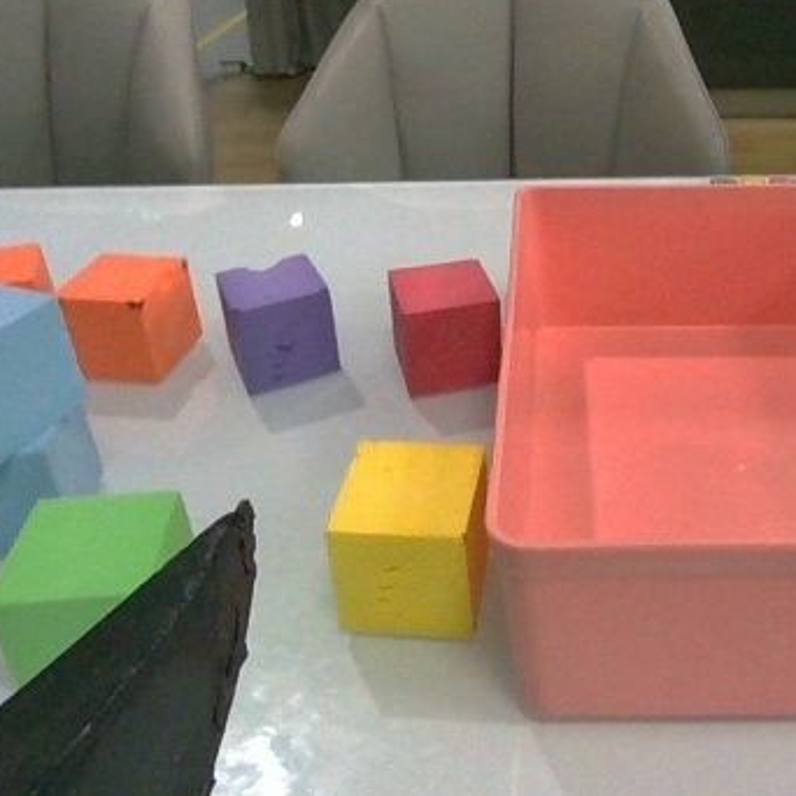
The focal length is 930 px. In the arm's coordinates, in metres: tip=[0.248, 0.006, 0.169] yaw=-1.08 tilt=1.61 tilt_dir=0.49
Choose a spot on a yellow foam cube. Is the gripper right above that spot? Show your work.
Yellow foam cube: pixel (410, 536)
Where the gripper would land: below the image
Error right in the image ≈ -0.062 m
Error up in the image ≈ 0.216 m
Image right, in the arm's axes = (cos(yaw), sin(yaw)) = (cos(-1.08), sin(-1.08)) = (0.471, -0.882)
Image up, in the arm's axes = (-sin(yaw), cos(yaw)) = (0.882, 0.471)
Move = error right × image right + error up × image up = -0.062 × (0.471, -0.882) + 0.216 × (0.882, 0.471) = (0.161, 0.156) m
New position = tip + move = (0.248, 0.006) + (0.161, 0.156) = (0.409, 0.162) m
Length of the move = √(0.161² + 0.156²) = 0.224 m
Lined up (within 0.02 m)? 0.224 ≥ 0.02, so no
